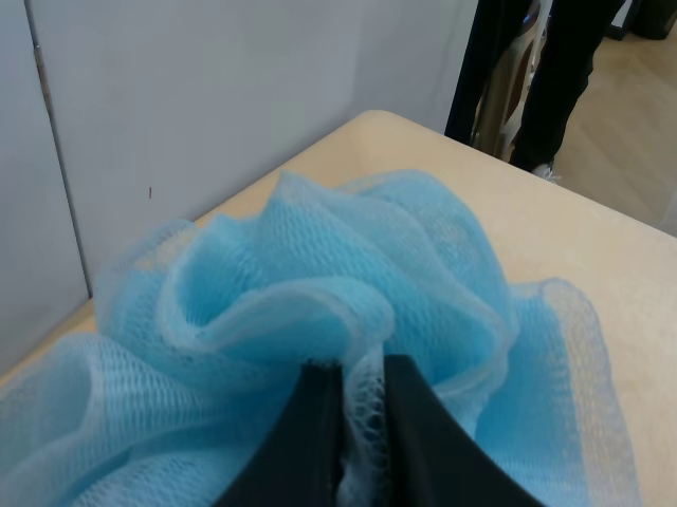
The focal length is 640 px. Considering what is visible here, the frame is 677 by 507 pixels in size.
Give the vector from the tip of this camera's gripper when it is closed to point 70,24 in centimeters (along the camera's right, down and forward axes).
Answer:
(-17.0, -17.0, 28.0)

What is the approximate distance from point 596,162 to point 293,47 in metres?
1.821

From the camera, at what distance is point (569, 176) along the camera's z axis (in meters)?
2.104

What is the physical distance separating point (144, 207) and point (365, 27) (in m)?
0.333

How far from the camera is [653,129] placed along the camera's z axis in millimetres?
2398

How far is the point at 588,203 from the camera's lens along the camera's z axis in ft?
2.279

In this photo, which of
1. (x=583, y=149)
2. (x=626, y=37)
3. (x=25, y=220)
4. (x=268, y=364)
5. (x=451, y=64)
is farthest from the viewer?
(x=626, y=37)

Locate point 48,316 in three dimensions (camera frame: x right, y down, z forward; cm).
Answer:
(-22.6, 4.7, 50.2)

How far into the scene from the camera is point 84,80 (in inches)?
16.87

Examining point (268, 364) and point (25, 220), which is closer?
point (268, 364)

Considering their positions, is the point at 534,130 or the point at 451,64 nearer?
the point at 451,64

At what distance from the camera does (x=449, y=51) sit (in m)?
0.964

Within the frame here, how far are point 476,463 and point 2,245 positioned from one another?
430 millimetres

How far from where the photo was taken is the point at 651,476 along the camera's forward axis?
455 mm

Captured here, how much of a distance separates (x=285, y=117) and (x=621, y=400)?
406mm

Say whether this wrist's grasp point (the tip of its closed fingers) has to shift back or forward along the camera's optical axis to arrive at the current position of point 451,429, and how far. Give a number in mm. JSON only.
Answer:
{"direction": "back", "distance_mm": 27}

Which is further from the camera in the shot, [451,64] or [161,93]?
[451,64]

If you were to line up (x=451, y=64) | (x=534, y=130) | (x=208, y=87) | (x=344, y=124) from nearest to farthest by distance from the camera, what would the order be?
(x=208, y=87)
(x=344, y=124)
(x=451, y=64)
(x=534, y=130)

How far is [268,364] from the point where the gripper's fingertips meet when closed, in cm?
1.9

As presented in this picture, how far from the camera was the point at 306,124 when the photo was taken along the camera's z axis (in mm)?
704

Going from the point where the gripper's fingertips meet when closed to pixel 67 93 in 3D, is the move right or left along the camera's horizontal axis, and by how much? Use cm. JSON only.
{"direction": "left", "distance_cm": 18.1}

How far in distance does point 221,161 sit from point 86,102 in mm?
174

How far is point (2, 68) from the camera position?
1.236 ft

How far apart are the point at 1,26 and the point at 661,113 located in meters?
2.593

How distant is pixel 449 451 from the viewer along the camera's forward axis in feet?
0.284

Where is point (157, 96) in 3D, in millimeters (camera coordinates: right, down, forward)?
(-140, -120, 492)

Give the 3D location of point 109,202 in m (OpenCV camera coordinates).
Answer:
(-0.179, -0.041, 0.502)
